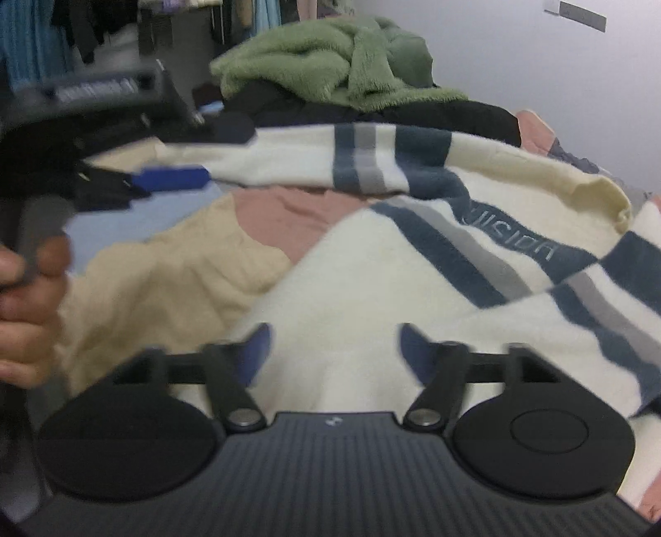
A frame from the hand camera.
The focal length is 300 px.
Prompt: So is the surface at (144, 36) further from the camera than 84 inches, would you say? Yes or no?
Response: no

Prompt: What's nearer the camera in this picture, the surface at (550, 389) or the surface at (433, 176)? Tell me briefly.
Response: It's the surface at (550, 389).

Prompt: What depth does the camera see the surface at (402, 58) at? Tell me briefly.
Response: I'd say 24.7 inches.

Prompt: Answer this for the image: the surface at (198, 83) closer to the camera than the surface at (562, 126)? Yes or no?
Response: no

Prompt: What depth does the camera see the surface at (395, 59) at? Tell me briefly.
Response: Looks like 24.4 inches.

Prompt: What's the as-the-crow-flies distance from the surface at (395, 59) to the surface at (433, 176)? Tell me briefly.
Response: My estimate is 16.5 inches.

